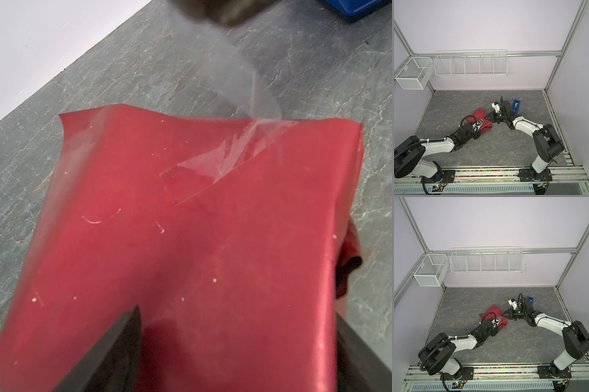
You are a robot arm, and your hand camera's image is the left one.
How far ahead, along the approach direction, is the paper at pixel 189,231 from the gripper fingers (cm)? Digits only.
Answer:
2.8
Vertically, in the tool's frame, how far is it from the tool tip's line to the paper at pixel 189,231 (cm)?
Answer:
up 2.0
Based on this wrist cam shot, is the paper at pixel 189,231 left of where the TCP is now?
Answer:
Yes
